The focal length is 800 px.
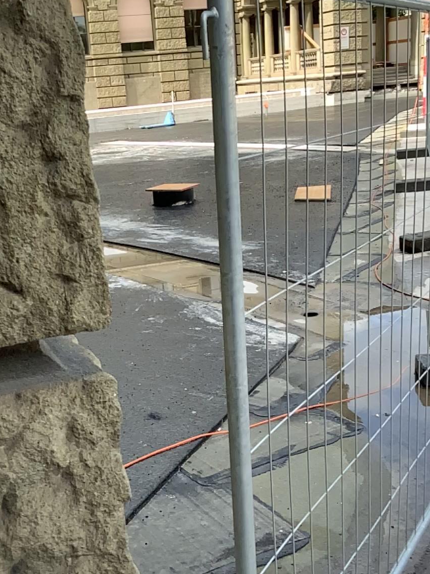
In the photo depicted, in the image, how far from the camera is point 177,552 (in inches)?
123

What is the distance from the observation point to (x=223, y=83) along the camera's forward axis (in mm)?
1371

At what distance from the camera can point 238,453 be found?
1571mm

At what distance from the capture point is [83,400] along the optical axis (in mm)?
1019

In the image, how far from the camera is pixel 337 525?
320 cm

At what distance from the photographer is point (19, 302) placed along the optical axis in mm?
970

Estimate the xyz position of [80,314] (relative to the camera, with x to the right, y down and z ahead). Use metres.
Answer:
(-0.17, 0.03, 1.00)

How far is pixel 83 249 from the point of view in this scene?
3.25 feet

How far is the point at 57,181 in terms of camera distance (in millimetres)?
961

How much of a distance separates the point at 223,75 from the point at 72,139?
50 centimetres

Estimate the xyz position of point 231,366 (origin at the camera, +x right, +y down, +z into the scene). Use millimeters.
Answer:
(30, 149, 1495)

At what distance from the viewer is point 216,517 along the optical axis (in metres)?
3.38

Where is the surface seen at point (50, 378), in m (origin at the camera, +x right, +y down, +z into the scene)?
(-0.21, 0.12, 1.02)
